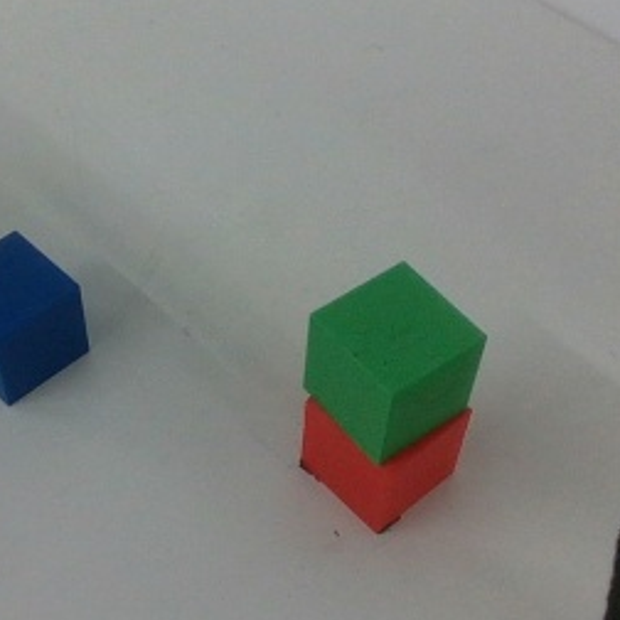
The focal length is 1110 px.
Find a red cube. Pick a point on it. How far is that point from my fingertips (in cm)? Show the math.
Where the fingertips would meet: at (261, 601), depth: about 11.9 cm
Red cube: at (387, 488), depth: about 45.5 cm
Forward = object depth - fingertip depth = 45.5 - 11.9 = 33.6 cm
Right of the fingertips: about 7.2 cm
Down from the fingertips: about 4.5 cm
Distance = sqrt(forward^2 + right^2 + down^2) = sqrt(33.6^2 + 7.2^2 + 4.5^2) = 34.7 cm
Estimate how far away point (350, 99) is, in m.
0.68
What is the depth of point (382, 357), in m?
0.41
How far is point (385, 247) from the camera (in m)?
0.59
